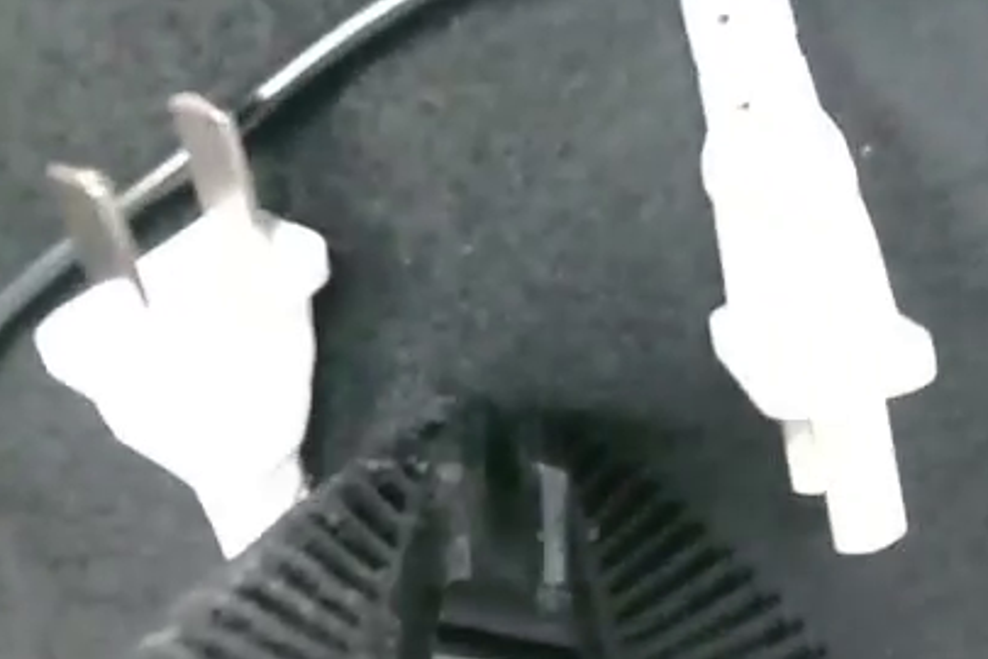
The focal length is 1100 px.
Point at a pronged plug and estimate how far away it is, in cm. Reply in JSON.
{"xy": [196, 342], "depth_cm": 9.7}
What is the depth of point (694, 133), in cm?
10.0
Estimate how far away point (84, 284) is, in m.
0.109
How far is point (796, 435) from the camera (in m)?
0.103
